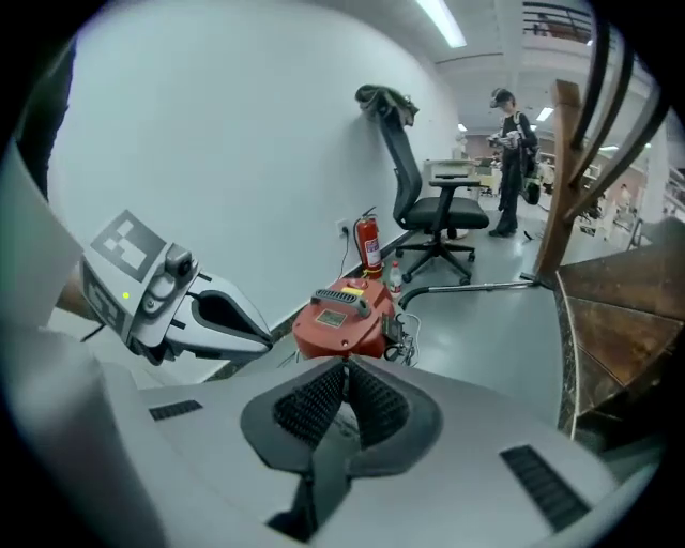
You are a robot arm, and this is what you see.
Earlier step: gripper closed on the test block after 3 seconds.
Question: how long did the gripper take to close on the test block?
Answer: It took 3 seconds to close on the test block.

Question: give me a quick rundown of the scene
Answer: Fisheye view of an indoor workspace with gripper jaws in the foreground and another gripper on the left. A red machine sits on the floor by a white wall, near a fire extinguisher and a black office chair. Someone in dark clothes and a cap stands further back, and there are wooden steps with a railing on the right.

Question: How far are the fire extinguisher at (370,245) and the spot at pixel (431,260) from each other? Tell me briefly.
Answer: Around 0.573 meters.

Question: How far does the camera sit from the spot at pixel (267,283)? Tell me briefly.
Answer: It's roughly 0.800 meters from the lens.

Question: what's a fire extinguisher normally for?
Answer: It's used to put out small fires.

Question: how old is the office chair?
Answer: Can't tell from the photo.

